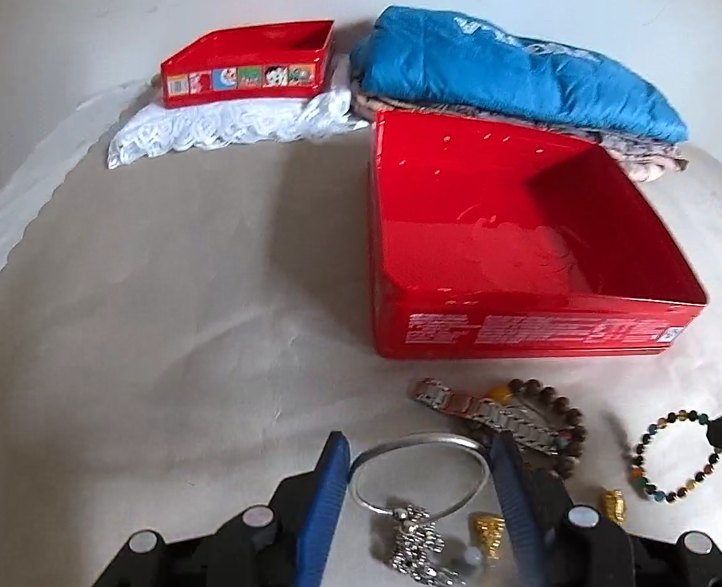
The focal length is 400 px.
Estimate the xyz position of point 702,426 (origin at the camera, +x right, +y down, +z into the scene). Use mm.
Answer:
(266, 97, 215)

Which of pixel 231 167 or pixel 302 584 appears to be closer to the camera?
pixel 302 584

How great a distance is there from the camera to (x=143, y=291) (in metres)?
0.29

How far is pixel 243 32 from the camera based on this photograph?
0.60 m

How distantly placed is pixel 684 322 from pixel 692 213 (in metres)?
0.34

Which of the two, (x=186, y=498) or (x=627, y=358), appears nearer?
(x=186, y=498)

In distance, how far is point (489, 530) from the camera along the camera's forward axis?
0.18 metres

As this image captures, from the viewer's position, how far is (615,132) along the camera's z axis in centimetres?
44.2

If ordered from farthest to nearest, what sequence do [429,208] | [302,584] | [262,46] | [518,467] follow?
[262,46]
[429,208]
[518,467]
[302,584]

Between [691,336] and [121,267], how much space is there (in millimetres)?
516

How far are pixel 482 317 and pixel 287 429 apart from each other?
0.13m

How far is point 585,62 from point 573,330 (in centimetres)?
44.6

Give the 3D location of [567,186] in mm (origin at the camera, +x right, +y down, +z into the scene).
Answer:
(226, -128, 396)

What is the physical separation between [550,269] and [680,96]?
751mm

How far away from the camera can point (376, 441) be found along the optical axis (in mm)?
216

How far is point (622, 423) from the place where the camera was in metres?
0.22

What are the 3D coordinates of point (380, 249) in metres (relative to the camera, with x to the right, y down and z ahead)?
(0.011, -0.025, 0.225)

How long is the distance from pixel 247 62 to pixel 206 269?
312 mm

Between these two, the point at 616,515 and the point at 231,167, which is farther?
the point at 231,167

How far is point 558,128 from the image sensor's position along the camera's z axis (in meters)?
0.45

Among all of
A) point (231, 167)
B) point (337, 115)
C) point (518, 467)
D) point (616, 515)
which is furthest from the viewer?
point (337, 115)

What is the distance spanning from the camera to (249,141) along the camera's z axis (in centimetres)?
42.9

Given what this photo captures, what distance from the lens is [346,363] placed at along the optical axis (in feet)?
0.82
